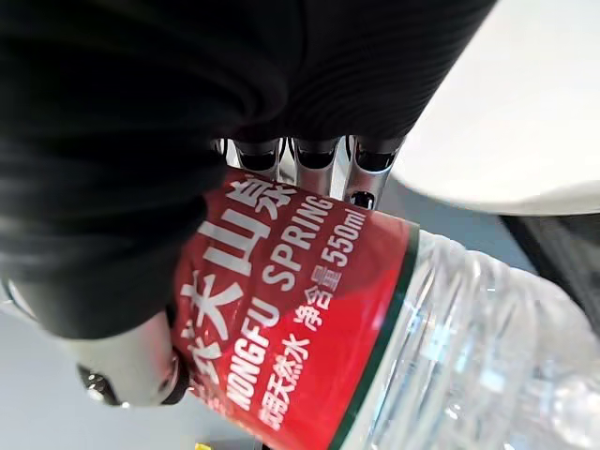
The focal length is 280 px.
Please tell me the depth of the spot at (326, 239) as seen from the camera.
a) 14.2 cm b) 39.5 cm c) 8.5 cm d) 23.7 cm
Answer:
c
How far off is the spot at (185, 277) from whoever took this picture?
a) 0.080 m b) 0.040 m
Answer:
a
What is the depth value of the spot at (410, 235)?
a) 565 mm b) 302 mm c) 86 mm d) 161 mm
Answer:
c
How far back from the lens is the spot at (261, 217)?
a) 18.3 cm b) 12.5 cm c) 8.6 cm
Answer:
c
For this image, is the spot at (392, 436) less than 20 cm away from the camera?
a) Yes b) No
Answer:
a
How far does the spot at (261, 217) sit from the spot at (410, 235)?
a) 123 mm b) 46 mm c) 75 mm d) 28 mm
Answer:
b
